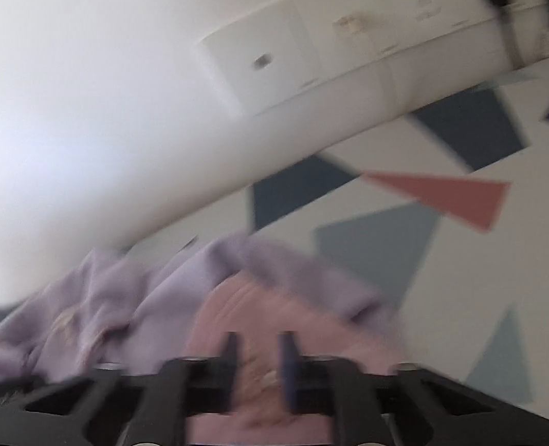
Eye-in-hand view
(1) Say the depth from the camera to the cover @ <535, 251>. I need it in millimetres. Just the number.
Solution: 204
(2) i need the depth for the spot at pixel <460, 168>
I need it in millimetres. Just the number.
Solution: 283
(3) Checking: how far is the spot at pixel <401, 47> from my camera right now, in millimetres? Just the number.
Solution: 348
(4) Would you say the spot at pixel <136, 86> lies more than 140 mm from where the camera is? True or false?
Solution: true
